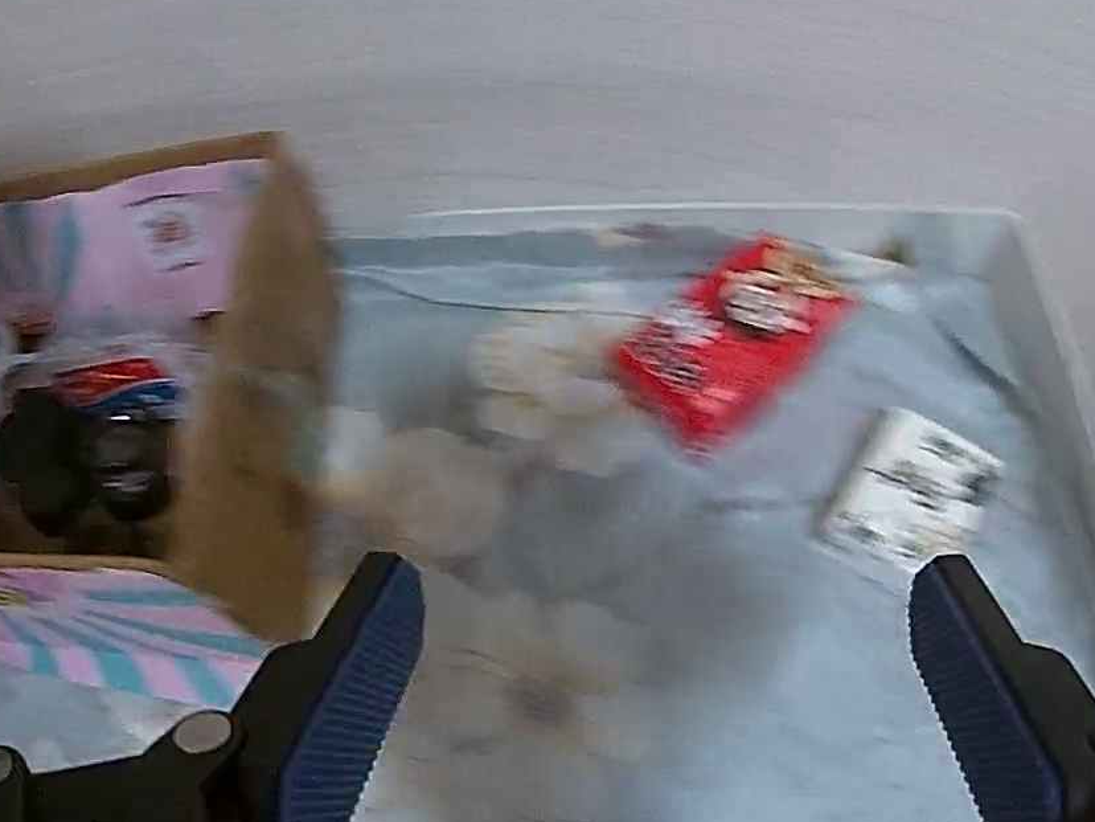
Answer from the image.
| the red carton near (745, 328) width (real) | 4.9 cm |
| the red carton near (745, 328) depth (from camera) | 29.3 cm |
